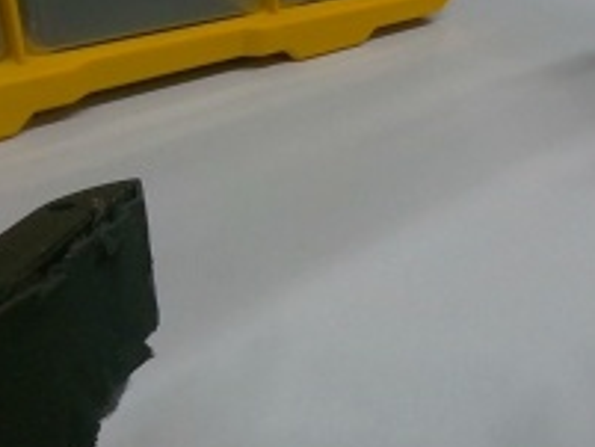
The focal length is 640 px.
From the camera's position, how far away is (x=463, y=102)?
326mm

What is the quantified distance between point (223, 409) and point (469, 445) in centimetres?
6.8

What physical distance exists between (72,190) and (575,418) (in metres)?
0.189

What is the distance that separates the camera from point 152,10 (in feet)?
0.956

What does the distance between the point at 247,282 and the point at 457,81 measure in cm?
18.9

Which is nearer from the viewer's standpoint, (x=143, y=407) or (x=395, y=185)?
(x=143, y=407)

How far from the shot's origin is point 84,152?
26.7cm

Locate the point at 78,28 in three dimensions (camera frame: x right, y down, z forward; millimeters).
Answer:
(-87, -80, 275)

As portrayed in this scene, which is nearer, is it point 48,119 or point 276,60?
point 48,119

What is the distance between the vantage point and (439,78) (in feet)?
1.125

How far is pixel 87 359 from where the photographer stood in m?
0.080

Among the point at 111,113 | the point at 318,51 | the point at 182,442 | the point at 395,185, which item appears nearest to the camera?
the point at 182,442

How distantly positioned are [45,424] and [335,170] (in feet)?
0.673

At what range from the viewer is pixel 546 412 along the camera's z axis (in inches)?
7.28

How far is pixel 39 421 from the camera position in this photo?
7.4cm

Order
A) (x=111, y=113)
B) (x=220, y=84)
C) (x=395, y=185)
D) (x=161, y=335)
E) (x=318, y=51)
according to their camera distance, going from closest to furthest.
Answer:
(x=161, y=335), (x=395, y=185), (x=111, y=113), (x=220, y=84), (x=318, y=51)

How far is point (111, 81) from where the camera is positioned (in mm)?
286

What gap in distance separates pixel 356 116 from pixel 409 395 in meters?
0.154

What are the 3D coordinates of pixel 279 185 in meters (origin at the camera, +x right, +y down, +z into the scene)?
(-0.006, -0.016, 0.259)

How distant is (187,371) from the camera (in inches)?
7.51

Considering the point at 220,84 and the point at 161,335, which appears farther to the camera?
the point at 220,84

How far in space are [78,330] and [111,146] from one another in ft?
0.663

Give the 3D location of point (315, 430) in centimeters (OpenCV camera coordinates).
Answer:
(0.6, 5.6, 17.8)
